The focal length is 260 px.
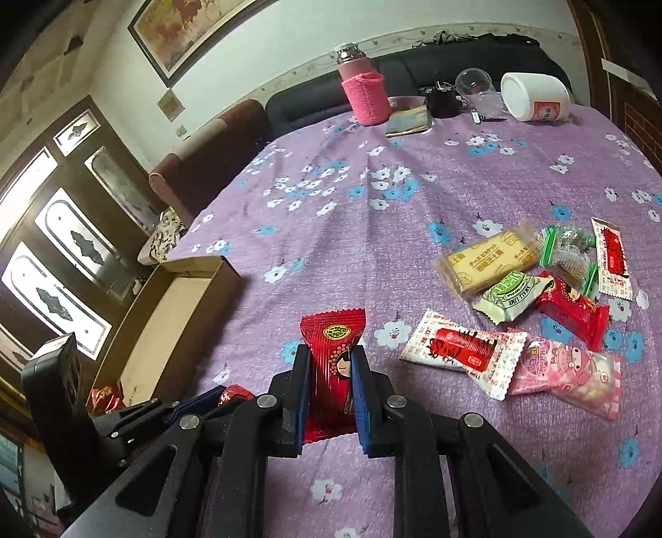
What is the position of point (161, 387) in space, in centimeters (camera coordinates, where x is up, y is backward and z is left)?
(-9.4, -18.6, 15.4)

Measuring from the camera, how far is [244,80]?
1.329 meters

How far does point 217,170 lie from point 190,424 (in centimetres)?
154.5

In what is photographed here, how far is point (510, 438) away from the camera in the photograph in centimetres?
9.2

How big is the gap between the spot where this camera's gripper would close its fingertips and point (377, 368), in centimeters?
4.5

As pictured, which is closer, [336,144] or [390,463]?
[390,463]

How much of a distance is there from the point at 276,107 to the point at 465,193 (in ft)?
5.080

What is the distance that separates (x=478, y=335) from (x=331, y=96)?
146.1 cm

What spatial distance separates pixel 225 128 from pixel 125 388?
1548 mm

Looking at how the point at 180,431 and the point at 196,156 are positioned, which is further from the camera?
the point at 196,156

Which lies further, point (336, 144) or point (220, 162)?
point (220, 162)

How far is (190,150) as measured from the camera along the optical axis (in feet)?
3.647

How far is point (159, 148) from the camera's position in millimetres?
2108

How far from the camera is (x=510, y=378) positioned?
9.7 centimetres

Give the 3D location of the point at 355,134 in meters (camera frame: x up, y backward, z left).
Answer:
(0.288, -0.421, -0.054)

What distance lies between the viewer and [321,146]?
17.28 inches

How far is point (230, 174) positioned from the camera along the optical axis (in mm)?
1366

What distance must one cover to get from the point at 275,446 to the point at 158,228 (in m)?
2.692

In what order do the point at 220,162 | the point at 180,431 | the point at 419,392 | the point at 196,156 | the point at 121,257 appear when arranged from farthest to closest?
1. the point at 121,257
2. the point at 220,162
3. the point at 196,156
4. the point at 419,392
5. the point at 180,431

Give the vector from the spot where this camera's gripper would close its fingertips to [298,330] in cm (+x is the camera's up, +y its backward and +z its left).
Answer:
(0.1, -7.3, 2.4)

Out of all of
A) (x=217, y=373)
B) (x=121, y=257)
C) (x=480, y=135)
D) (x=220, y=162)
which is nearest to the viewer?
(x=217, y=373)

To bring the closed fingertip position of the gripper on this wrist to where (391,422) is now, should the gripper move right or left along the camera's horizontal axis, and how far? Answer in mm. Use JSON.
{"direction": "right", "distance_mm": 19}

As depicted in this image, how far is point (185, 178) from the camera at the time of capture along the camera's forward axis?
3.703ft

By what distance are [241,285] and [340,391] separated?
20.3 centimetres

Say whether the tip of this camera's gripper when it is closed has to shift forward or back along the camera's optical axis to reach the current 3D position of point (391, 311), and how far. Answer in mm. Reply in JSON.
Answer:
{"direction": "forward", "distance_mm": 48}

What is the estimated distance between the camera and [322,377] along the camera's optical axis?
0.107 m

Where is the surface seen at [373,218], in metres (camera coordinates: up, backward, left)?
(0.066, -0.239, -0.046)
